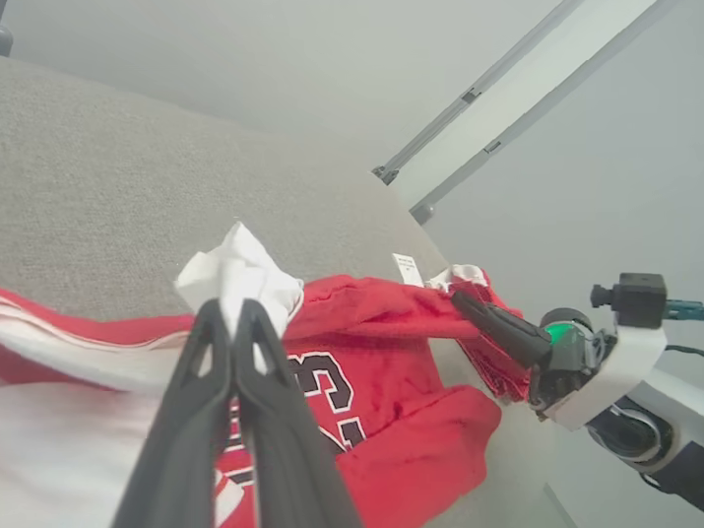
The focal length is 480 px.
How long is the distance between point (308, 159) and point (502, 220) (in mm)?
792

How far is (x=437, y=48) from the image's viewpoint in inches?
41.84

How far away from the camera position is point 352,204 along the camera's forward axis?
0.63 meters

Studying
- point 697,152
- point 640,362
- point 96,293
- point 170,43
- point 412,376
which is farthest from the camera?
point 697,152

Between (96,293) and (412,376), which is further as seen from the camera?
(412,376)

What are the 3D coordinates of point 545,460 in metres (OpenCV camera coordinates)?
(0.209, 0.216, 0.573)

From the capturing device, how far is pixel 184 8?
674 mm

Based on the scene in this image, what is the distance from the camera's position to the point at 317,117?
1.04 metres

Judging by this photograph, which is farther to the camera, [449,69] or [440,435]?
[449,69]

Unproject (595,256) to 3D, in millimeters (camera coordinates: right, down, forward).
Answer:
(533, -14, 1212)

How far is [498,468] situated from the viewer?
0.48 metres

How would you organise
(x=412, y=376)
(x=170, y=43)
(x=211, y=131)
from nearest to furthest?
(x=412, y=376) → (x=211, y=131) → (x=170, y=43)

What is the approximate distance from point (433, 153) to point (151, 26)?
856mm

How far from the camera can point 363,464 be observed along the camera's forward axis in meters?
0.31

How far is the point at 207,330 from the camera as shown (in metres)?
0.09

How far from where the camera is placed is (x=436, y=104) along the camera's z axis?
4.053 feet

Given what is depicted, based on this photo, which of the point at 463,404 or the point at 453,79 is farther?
the point at 453,79

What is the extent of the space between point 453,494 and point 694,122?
1.03 meters

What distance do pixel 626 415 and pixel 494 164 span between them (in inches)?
38.44

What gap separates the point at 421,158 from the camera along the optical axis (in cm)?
137.6

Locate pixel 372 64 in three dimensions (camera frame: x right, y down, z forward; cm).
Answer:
(3.8, -39.5, 99.6)

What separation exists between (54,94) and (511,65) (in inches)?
44.34

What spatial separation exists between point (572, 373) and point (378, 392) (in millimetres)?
145
